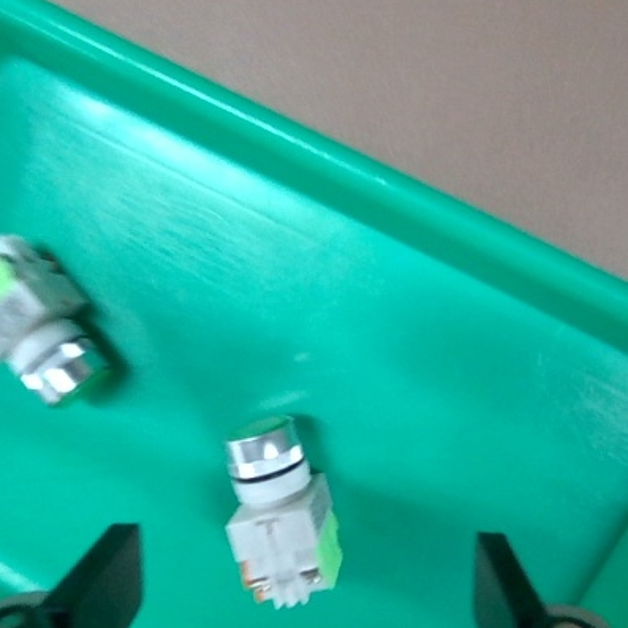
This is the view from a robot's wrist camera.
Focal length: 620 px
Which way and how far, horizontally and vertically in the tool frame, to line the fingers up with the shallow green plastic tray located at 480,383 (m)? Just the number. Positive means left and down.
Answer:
[-0.061, -0.039]
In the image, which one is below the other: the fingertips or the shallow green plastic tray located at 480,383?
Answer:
the fingertips
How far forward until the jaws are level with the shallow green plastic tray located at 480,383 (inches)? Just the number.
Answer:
2.8
